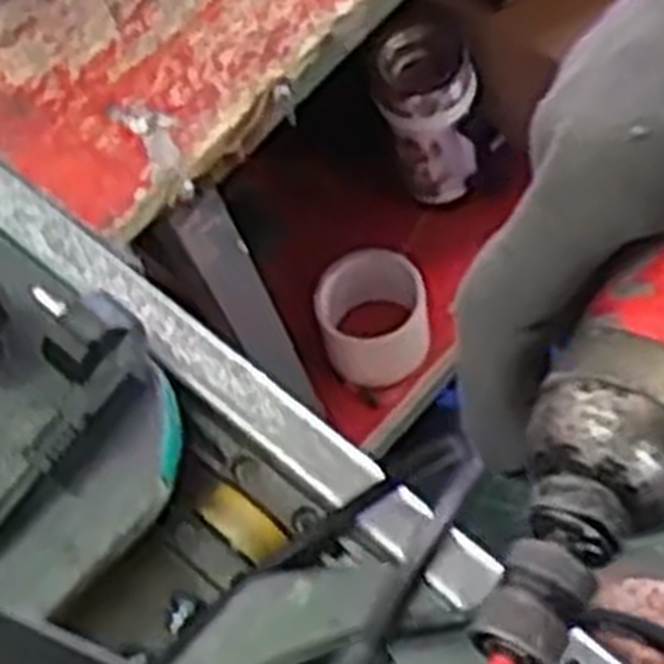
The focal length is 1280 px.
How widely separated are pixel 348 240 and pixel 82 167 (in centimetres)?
52.2

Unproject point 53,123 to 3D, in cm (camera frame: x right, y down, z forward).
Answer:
(-12.4, -9.3, 60.3)

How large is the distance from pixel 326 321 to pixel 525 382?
0.772 metres

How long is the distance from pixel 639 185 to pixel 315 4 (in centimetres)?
39.0

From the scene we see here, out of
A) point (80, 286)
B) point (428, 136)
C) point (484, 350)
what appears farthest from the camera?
point (428, 136)

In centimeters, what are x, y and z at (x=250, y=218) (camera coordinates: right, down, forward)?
(-6.3, -9.0, 104.1)

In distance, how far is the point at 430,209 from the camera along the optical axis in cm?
111.0

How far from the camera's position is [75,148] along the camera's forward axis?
0.596 metres

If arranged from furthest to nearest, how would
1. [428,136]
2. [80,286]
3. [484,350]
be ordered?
1. [428,136]
2. [80,286]
3. [484,350]

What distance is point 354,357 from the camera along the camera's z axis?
1.031 m

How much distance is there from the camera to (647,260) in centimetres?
26.8

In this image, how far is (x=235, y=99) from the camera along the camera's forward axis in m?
0.604

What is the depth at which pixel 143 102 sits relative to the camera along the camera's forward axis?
0.609 m

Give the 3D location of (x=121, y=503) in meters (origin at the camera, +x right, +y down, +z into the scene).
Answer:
(-0.082, 0.068, 0.513)

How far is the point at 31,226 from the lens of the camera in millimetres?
575

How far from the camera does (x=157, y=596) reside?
57.2cm

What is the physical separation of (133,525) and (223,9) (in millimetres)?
257

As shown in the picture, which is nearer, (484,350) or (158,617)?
(484,350)

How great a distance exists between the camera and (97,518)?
512 mm

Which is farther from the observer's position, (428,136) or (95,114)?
(428,136)

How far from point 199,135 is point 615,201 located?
36.4 centimetres

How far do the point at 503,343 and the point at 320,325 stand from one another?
2.557 feet
